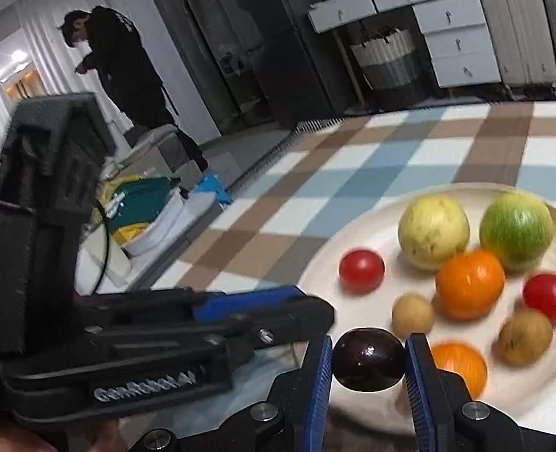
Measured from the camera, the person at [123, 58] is 1.968 m away.
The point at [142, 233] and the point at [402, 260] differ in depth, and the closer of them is the point at [402, 260].
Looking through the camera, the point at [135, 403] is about 0.123 m away.
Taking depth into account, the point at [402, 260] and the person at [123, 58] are 2.325 m apart.
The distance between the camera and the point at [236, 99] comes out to 3.238 m.
